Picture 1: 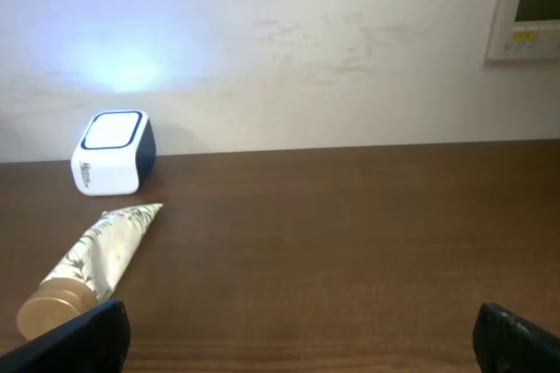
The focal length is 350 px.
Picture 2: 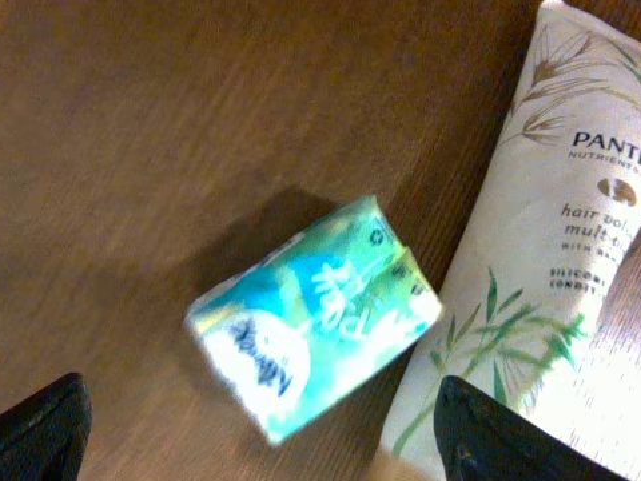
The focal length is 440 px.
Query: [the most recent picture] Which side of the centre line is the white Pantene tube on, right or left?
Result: right
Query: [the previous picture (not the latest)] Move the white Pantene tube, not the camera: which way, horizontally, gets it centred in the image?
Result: right
